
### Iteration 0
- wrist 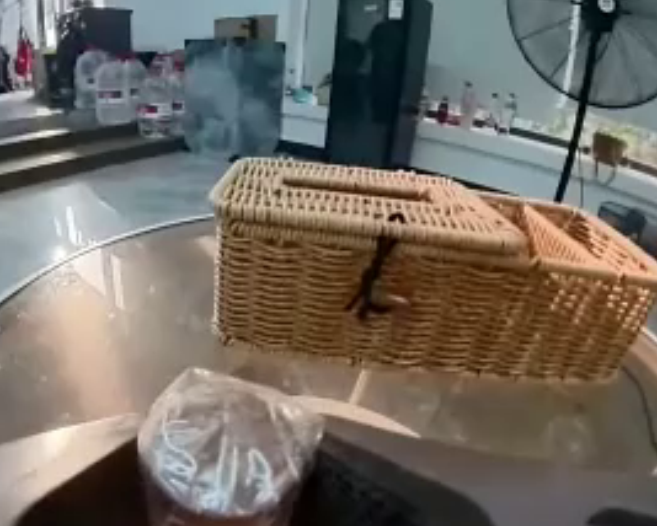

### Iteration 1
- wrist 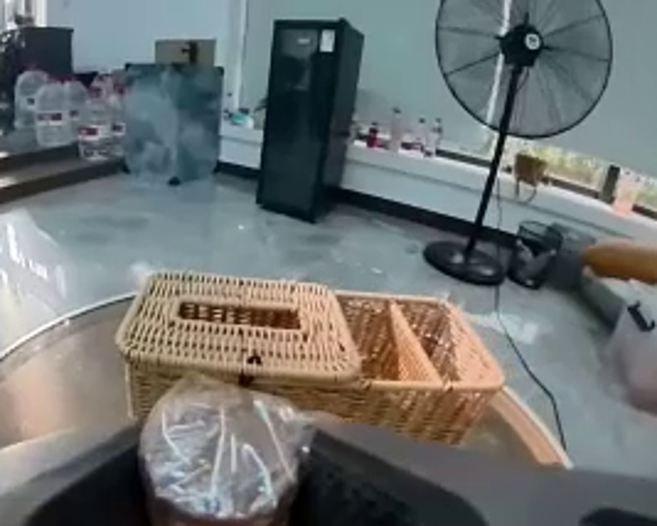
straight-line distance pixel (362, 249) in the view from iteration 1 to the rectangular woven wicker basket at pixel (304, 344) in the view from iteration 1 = 1.71 meters
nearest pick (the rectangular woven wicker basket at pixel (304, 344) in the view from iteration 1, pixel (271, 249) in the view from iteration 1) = The rectangular woven wicker basket at pixel (304, 344) in the view from iteration 1
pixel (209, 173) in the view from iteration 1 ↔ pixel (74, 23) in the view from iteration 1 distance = 2.39 meters
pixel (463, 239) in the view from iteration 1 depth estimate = 2.44 meters
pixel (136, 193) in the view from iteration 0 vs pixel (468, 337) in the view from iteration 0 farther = Pixel (136, 193) in the view from iteration 0
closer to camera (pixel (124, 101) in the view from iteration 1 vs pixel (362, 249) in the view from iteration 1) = Pixel (362, 249) in the view from iteration 1
